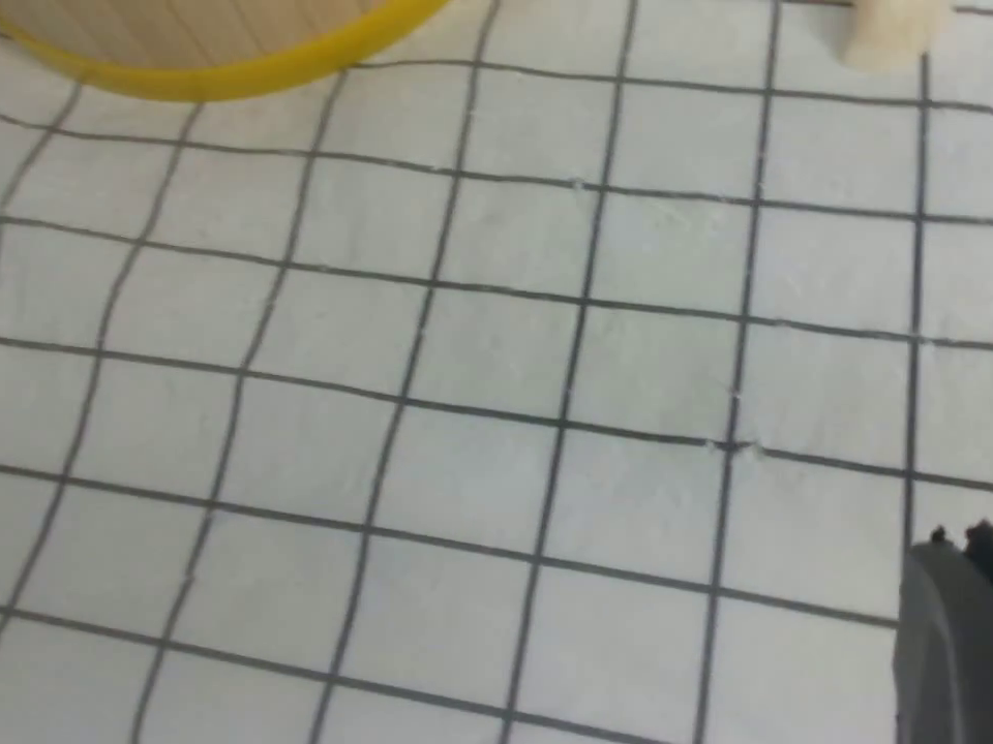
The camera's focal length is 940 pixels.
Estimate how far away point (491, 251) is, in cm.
29.2
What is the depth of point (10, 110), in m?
0.331
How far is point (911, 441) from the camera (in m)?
0.256
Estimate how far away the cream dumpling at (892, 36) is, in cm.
29.6
